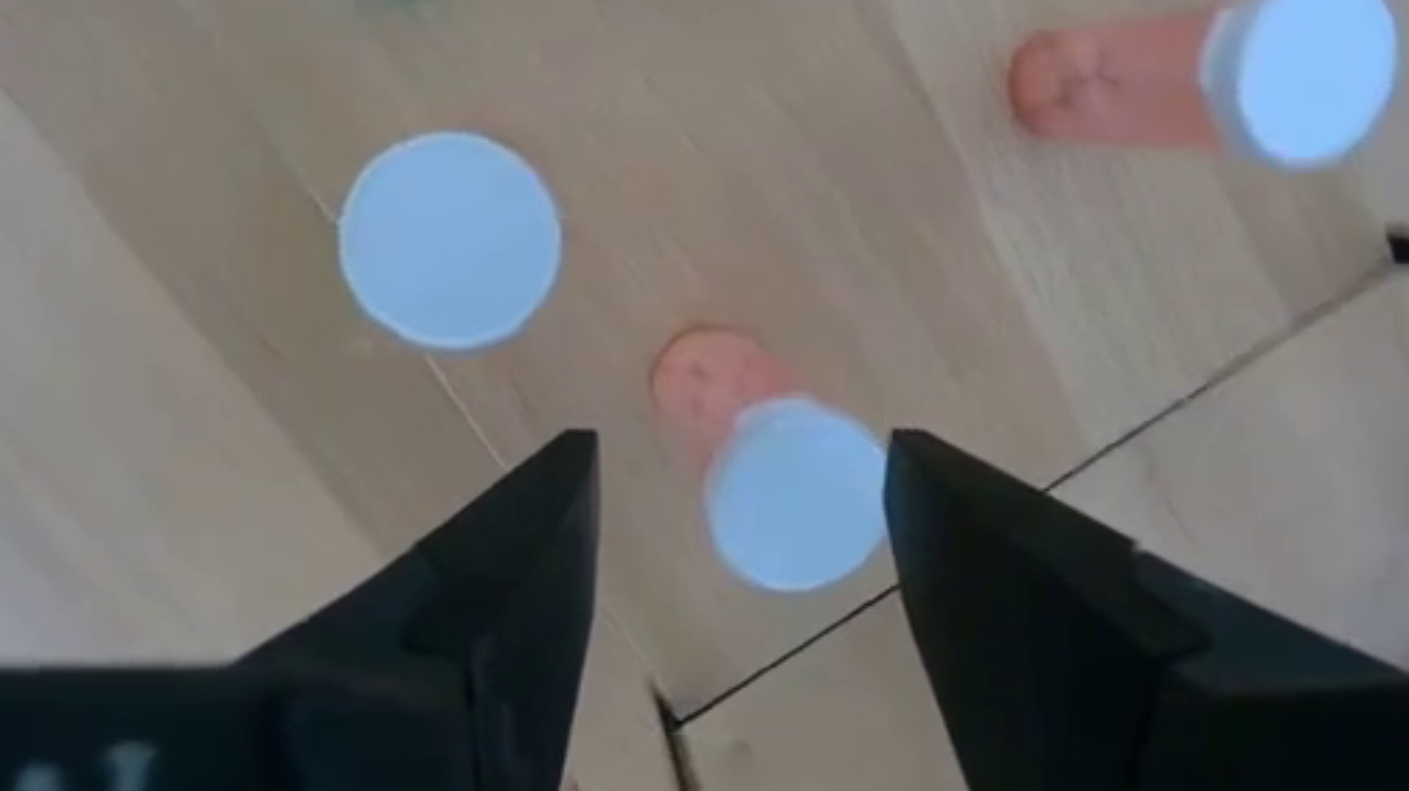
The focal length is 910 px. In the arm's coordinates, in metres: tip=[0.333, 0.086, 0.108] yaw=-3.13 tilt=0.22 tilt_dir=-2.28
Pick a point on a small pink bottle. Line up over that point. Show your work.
Small pink bottle: pixel (1258, 77)
Spot straight below the gripper: (722, 430)
Error right in the image ≈ 0.076 m
Error up in the image ≈ 0.048 m
Image right, in the arm's axes = (cos(yaw), sin(yaw)) = (cos(-3.13), sin(-3.13)) = (-1.000, -0.012)
Image up, in the arm's axes = (-sin(yaw), cos(yaw)) = (0.012, -1.000)
Move = error right × image right + error up × image up = 0.076 × (-1.000, -0.012) + 0.048 × (0.012, -1.000) = (-0.075, -0.049) m
Target = tip + move = (0.333, 0.086) + (-0.075, -0.049) = (0.258, 0.037) m
Length of the move = √((-0.075)² + (-0.049)²) = 0.090 m
Already lined up (within 0.02 m)? 0.090 ≥ 0.02, so no
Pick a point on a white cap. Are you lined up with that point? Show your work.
White cap: pixel (447, 225)
Spot straight below the gripper: (722, 430)
Error right in the image ≈ -0.035 m
Error up in the image ≈ 0.029 m
Image right, in the arm's axes = (cos(yaw), sin(yaw)) = (cos(-3.13), sin(-3.13)) = (-1.000, -0.012)
Image up, in the arm's axes = (-sin(yaw), cos(yaw)) = (0.012, -1.000)
Move = error right × image right + error up × image up = -0.035 × (-1.000, -0.012) + 0.029 × (0.012, -1.000) = (0.035, -0.029) m
Target = tip + move = (0.333, 0.086) + (0.035, -0.029) = (0.368, 0.057) m
Length of the move = √(0.035² + (-0.029)²) = 0.045 m
Lined up (within 0.02 m)? 0.045 ≥ 0.02, so no
